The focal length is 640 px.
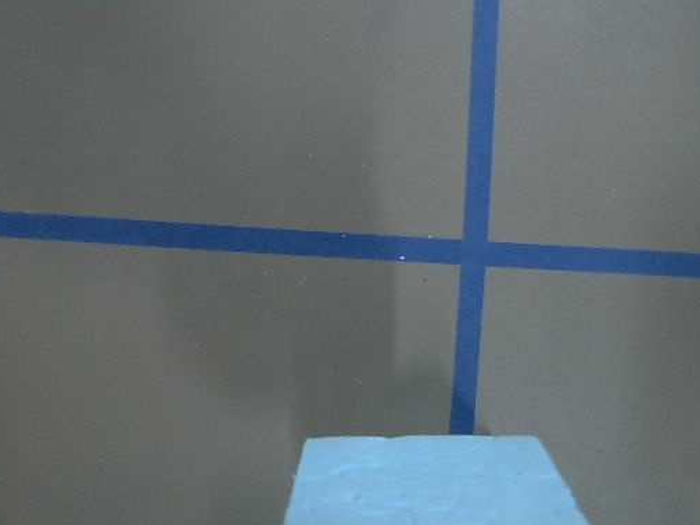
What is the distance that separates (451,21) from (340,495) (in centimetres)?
17.9

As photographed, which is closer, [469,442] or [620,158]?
[469,442]

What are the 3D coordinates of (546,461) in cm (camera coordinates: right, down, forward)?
(5.2, 5.3, 16.9)

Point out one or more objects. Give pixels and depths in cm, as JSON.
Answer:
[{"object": "tape cross", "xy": [470, 250], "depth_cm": 25.4}]

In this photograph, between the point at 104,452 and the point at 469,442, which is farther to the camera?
the point at 104,452

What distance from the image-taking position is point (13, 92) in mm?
247

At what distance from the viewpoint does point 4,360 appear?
0.26 meters

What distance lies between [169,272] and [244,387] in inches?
2.11

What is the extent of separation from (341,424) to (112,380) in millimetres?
91

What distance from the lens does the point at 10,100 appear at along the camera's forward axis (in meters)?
0.25

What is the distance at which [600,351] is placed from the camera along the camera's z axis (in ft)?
0.85

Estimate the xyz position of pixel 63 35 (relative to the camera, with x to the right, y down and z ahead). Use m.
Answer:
(-0.108, -0.086, 0.245)

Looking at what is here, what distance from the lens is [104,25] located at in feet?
0.80

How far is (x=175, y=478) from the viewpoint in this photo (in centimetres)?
26.1

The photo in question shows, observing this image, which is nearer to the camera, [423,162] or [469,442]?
[469,442]

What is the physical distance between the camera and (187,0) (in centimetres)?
24.4

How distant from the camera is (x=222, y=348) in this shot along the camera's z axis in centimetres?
25.6

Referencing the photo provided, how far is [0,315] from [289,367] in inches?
4.40
